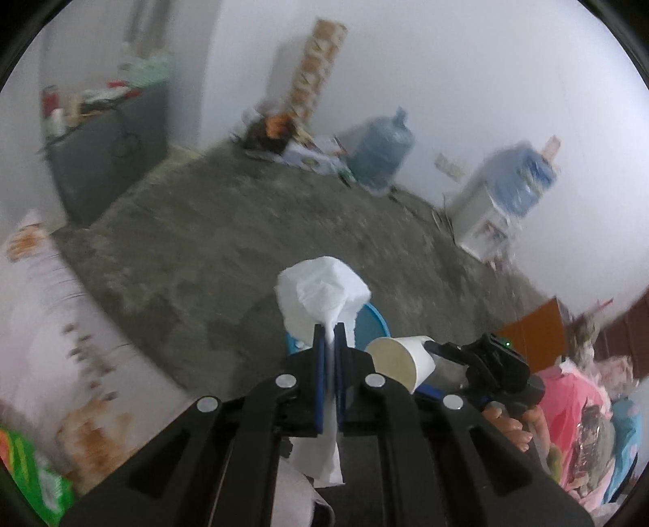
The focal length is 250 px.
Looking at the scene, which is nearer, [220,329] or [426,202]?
[220,329]

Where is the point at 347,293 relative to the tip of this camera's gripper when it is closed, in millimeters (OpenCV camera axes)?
(13, -24, 4)

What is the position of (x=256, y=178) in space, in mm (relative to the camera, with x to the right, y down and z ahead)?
(-311, -437, 1063)

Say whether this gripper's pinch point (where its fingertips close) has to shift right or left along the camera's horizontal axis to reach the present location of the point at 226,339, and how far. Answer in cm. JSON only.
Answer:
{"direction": "left", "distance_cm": 27.8}

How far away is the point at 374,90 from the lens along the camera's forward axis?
1035 mm

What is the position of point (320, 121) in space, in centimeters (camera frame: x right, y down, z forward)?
(-2.2, -87.6, 124.7)

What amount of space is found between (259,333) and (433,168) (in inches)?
50.48

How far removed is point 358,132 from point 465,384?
4.493ft

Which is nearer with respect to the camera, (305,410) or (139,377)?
(305,410)

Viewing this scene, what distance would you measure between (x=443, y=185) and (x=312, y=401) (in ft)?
5.125

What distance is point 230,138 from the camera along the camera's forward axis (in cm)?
118.6

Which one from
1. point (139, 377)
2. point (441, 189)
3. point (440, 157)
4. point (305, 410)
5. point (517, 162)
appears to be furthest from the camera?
point (441, 189)

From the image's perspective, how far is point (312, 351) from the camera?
0.318 feet

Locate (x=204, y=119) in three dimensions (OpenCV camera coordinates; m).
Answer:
(-0.565, -0.725, 0.913)

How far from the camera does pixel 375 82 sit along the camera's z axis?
3.281 ft

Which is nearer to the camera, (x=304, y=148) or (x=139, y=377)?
(x=139, y=377)

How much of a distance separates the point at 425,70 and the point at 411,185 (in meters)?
0.726

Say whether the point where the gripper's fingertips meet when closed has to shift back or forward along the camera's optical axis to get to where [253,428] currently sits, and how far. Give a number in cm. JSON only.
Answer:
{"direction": "back", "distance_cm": 7.6}

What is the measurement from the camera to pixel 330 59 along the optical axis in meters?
0.879

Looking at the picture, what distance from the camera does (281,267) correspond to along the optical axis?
0.846m

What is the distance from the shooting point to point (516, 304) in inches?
49.14

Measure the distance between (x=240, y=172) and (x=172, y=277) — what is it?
609mm

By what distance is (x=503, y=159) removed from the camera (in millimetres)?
1033

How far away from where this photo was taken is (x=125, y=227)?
702mm

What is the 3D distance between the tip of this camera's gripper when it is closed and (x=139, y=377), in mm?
201

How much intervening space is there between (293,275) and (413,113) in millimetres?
1350

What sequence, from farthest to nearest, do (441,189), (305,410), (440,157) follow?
1. (441,189)
2. (440,157)
3. (305,410)
